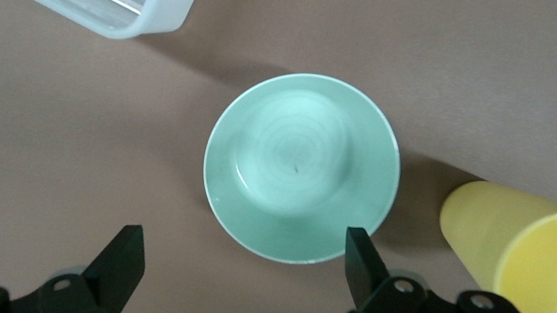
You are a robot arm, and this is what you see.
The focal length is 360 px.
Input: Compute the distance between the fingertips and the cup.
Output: roughly 148 mm
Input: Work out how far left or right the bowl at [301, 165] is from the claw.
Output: From here, 36 mm to the right.
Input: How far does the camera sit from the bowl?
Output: Looks like 265 mm.
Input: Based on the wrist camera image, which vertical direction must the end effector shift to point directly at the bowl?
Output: I'd say up.
